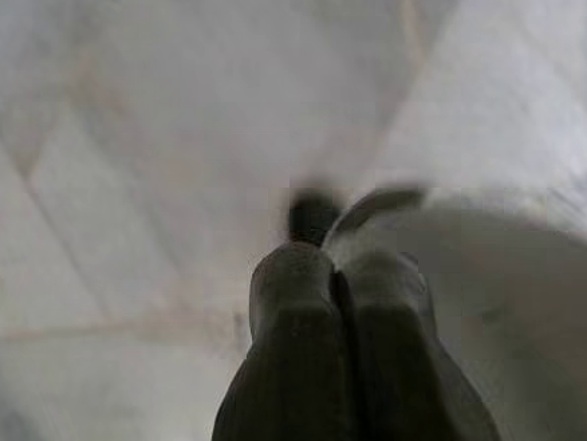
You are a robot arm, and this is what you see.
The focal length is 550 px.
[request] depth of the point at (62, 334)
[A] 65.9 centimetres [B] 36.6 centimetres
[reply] A
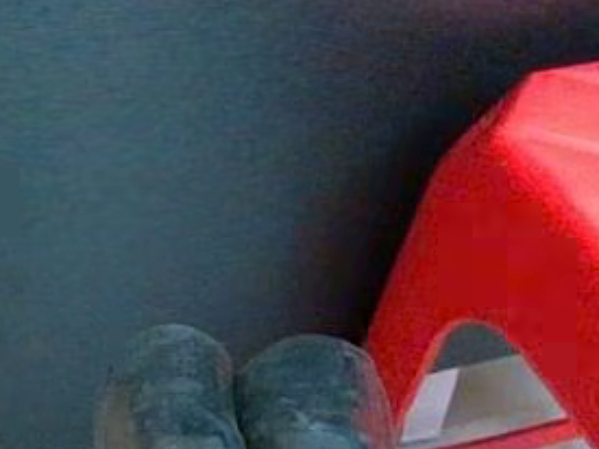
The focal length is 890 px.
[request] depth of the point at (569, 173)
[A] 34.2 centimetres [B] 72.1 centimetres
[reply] A
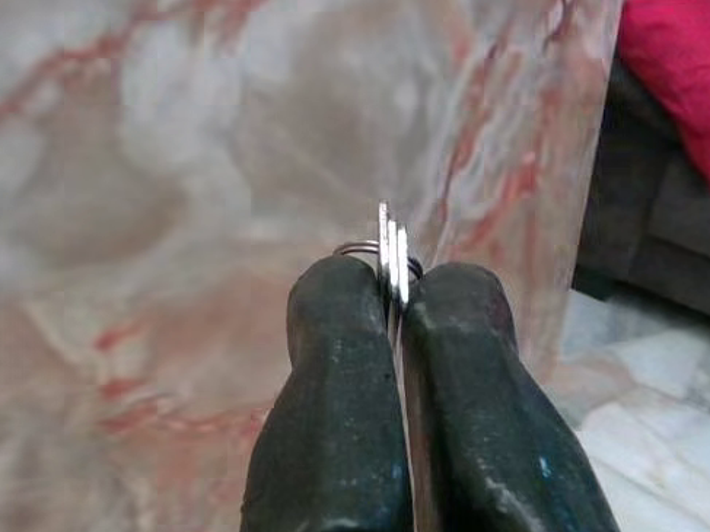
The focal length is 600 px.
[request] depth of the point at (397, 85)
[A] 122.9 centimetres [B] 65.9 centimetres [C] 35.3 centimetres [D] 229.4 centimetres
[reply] C
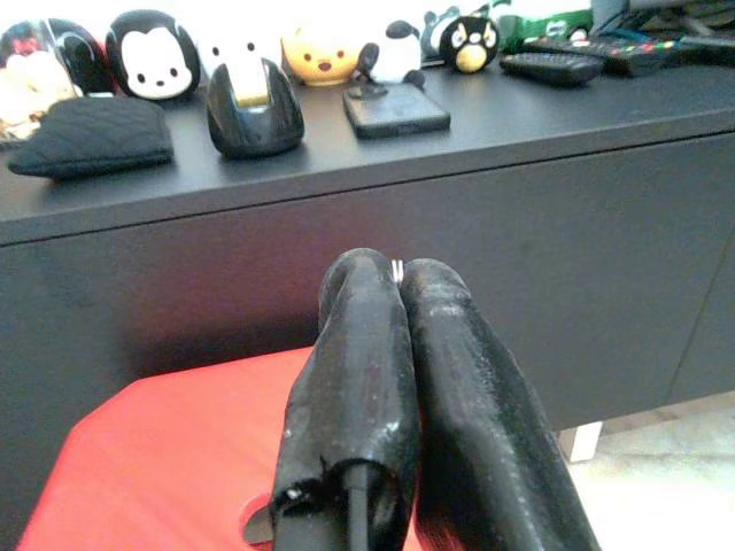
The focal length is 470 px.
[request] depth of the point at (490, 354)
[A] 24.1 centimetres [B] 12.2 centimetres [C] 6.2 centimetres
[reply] C
